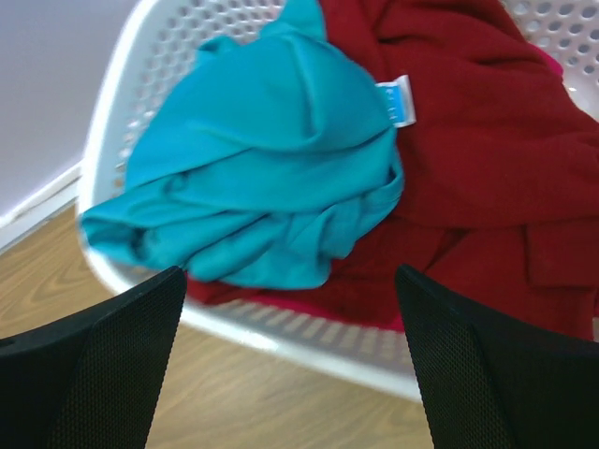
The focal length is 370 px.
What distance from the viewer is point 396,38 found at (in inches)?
8.43

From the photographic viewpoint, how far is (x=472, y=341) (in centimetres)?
8.3

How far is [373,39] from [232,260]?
0.154 metres

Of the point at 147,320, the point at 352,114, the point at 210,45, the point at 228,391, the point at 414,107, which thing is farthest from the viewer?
the point at 228,391

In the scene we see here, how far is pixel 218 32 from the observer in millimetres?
290

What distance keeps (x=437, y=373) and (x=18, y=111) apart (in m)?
0.369

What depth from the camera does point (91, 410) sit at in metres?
0.086

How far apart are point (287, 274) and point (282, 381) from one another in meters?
0.121

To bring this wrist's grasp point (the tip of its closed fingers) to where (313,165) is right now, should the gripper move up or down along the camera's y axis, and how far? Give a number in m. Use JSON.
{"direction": "up", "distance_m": 0.053}

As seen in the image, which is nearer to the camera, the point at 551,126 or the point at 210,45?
the point at 551,126

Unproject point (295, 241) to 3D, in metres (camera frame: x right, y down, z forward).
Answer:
(-0.003, 0.008, 0.208)

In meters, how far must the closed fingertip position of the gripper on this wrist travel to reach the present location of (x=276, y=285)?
0.077

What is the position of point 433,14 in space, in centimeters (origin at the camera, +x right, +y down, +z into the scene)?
(7.5, -12.0, 20.7)

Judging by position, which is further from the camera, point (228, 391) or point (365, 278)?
point (228, 391)

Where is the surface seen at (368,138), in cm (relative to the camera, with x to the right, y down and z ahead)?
(3.6, -4.7, 19.8)

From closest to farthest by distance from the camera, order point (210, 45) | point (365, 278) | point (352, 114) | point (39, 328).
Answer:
point (39, 328) < point (352, 114) < point (365, 278) < point (210, 45)

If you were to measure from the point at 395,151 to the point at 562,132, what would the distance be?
9.2 cm

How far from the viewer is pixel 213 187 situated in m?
0.210

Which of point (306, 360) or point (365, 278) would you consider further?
point (365, 278)

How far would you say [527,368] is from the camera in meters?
0.063

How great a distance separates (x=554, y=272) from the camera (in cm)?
20.2

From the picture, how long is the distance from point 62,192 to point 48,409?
39.0cm

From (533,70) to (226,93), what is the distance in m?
0.174

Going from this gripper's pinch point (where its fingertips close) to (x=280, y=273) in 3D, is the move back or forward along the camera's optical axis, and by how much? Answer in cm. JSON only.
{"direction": "forward", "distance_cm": 7.0}

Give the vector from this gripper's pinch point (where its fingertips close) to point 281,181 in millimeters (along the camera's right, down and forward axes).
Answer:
(-6, -44, 52)

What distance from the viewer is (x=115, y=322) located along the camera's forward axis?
0.097 meters

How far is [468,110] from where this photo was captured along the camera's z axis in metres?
0.208
